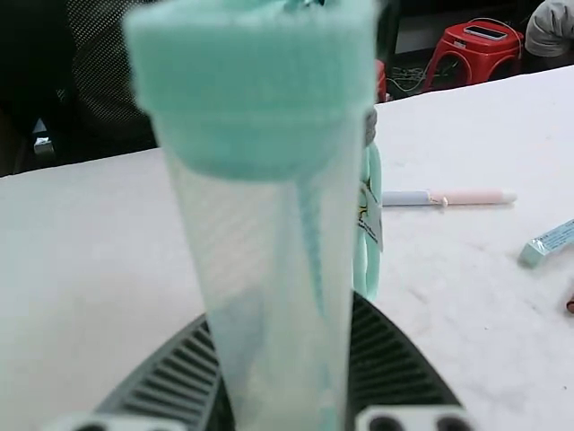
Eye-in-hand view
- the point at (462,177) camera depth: 0.335 meters
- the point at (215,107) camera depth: 0.106 meters
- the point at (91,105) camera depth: 0.698 meters
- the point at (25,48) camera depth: 0.588 meters
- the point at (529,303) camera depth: 0.248 meters
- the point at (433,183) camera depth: 0.333 meters
